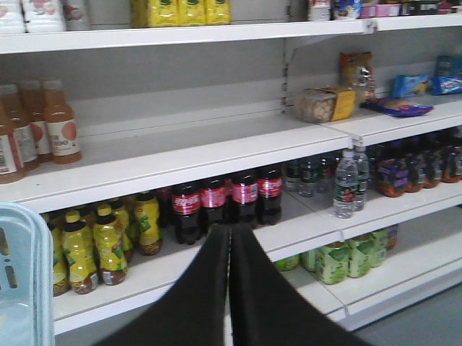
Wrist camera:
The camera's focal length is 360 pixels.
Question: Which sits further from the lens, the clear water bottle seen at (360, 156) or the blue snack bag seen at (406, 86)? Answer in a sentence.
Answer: Comparing the blue snack bag seen at (406, 86) with the clear water bottle seen at (360, 156), the object at greater depth is the blue snack bag.

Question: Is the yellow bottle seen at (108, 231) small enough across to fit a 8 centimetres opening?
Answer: yes

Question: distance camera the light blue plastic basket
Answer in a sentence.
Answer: Relative to the camera, the light blue plastic basket sits at a depth of 35.8 centimetres.

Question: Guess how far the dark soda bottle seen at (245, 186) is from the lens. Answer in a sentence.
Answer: The distance between the lens and the dark soda bottle seen at (245, 186) is 103.4 centimetres.

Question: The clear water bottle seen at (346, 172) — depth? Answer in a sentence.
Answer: Seen from the camera, the clear water bottle seen at (346, 172) lies at a depth of 110.2 centimetres.

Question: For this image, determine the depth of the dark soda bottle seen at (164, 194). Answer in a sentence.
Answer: In camera coordinates, the dark soda bottle seen at (164, 194) has a depth of 102.6 centimetres.

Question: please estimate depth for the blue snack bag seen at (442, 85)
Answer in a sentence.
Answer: The depth of the blue snack bag seen at (442, 85) is 141.0 centimetres.

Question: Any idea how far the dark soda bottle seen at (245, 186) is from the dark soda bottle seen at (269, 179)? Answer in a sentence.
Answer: The dark soda bottle seen at (245, 186) and the dark soda bottle seen at (269, 179) sit about 8.2 centimetres from each other.

